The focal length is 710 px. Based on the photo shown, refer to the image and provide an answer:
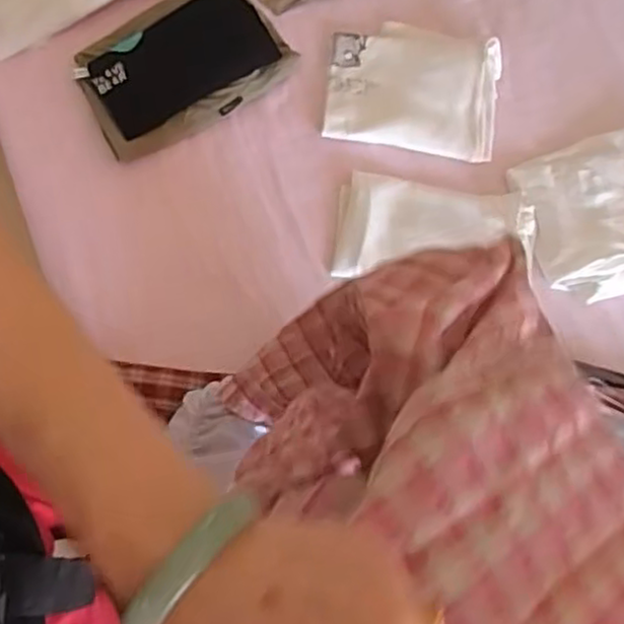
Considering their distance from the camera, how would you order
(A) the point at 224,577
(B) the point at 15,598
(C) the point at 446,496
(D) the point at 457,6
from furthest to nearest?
(D) the point at 457,6 → (B) the point at 15,598 → (C) the point at 446,496 → (A) the point at 224,577

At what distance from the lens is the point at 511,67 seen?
1.054 metres

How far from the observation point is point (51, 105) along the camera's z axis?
36.93 inches

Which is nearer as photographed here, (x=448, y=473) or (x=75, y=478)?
(x=75, y=478)

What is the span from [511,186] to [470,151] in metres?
0.073

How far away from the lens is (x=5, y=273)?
0.285 m

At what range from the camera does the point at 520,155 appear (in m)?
1.012

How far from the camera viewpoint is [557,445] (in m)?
0.392

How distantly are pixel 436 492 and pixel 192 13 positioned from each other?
0.856 m

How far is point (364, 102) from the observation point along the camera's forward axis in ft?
3.281

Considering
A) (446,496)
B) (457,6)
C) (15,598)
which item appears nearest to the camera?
(446,496)

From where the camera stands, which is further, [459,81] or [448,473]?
[459,81]

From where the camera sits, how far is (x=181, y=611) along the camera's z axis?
0.765 ft

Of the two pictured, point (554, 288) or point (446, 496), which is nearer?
point (446, 496)

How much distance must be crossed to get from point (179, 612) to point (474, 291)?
0.875ft

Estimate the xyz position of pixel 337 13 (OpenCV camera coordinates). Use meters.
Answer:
(0.034, -0.442, 1.038)

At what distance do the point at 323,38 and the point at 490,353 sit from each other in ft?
2.441

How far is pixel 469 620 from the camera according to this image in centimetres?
30.4

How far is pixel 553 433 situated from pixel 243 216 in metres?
0.617

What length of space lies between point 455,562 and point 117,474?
153 millimetres

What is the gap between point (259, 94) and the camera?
3.255 feet

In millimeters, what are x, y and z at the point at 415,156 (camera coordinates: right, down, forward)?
(138, -217, 997)

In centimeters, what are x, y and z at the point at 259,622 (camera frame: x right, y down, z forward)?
(-1.8, 9.7, 22.9)
